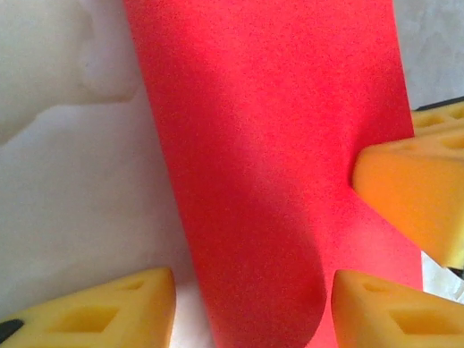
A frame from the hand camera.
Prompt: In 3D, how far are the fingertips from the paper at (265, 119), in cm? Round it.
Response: I estimate 4 cm.

